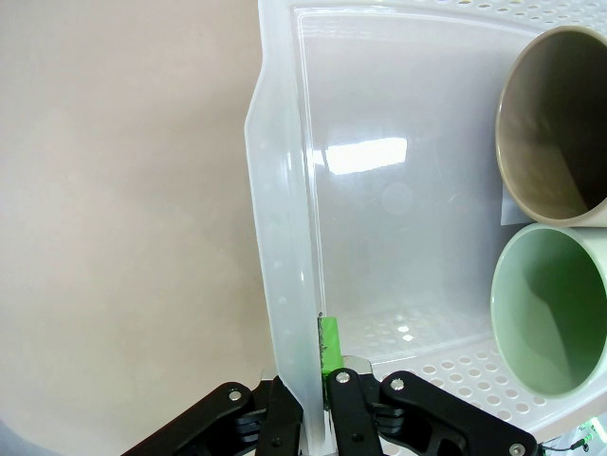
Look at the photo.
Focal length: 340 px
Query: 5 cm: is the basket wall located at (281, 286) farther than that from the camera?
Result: Yes
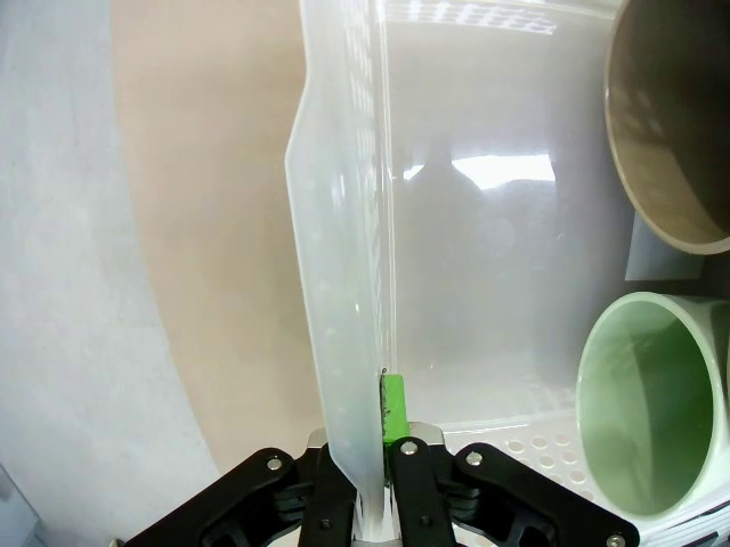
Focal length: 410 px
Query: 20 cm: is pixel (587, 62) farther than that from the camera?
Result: No
